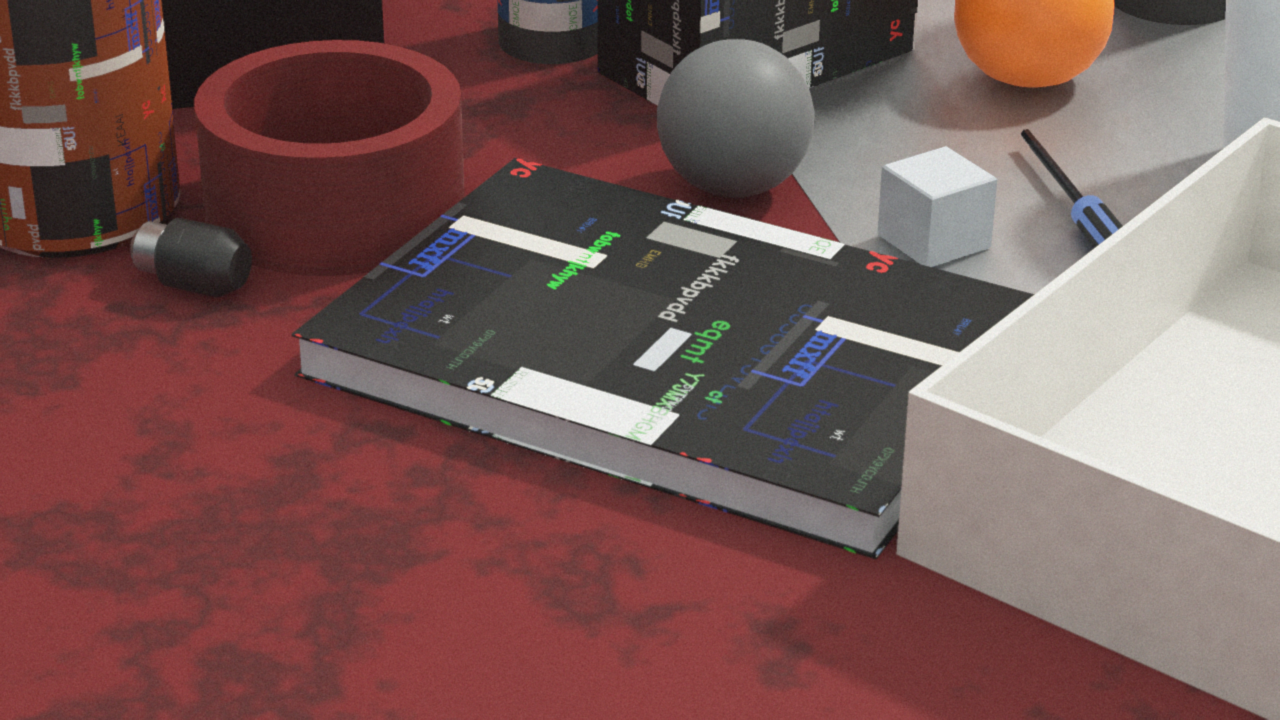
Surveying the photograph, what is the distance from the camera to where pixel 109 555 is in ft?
2.511

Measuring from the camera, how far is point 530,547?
2.528 feet

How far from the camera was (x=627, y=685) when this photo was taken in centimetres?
71.5

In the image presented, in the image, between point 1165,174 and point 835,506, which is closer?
point 835,506

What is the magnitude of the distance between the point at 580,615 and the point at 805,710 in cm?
7.7

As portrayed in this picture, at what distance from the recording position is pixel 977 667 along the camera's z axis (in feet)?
2.372

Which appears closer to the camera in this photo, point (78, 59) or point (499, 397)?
point (499, 397)

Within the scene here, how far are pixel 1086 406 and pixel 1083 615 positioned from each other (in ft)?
0.392

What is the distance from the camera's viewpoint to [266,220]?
901 millimetres

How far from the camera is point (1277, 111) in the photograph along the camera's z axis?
3.078 feet

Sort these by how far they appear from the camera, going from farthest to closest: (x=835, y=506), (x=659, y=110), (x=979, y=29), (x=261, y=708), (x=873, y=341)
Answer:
(x=979, y=29) → (x=659, y=110) → (x=873, y=341) → (x=835, y=506) → (x=261, y=708)

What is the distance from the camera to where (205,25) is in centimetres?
100.5

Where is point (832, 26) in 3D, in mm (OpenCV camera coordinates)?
(79, -136, 1033)

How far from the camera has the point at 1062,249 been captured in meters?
0.928

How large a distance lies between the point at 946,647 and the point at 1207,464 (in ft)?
0.421

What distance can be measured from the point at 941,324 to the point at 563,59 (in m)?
0.273

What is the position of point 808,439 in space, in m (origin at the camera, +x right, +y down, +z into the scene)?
(0.053, 0.025, 0.791)
